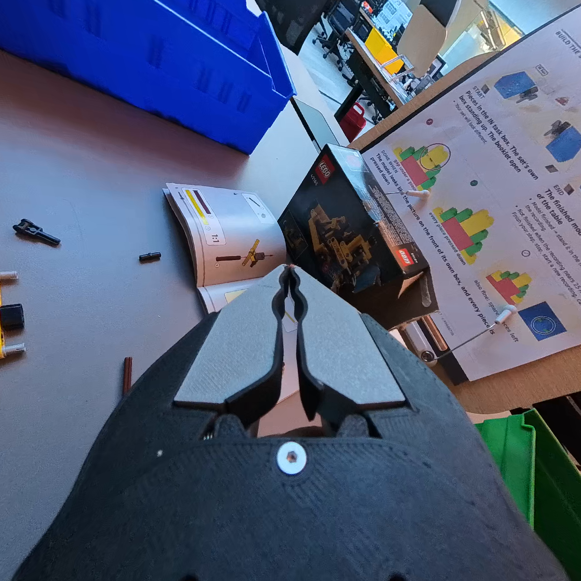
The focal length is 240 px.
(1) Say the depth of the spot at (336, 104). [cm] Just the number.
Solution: 339.5
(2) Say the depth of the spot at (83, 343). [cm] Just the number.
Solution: 15.9
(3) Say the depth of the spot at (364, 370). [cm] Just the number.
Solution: 7.3
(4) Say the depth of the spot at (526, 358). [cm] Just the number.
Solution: 23.3
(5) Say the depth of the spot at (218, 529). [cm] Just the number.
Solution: 4.1
